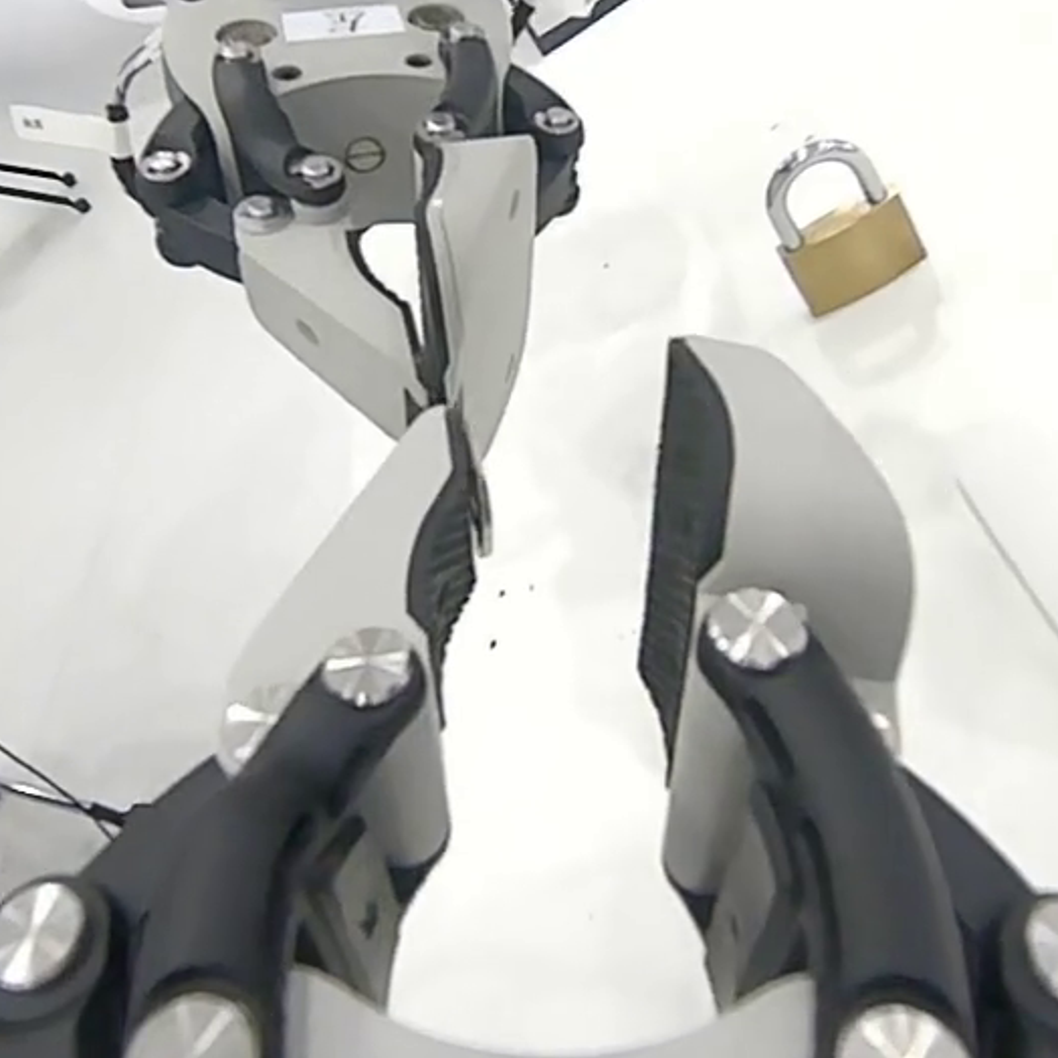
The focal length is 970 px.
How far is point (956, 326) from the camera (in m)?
0.312
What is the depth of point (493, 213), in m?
0.171
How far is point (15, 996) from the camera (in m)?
0.065
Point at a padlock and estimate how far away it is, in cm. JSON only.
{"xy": [849, 253], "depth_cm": 33.0}
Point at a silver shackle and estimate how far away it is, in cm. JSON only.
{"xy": [820, 156], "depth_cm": 33.6}
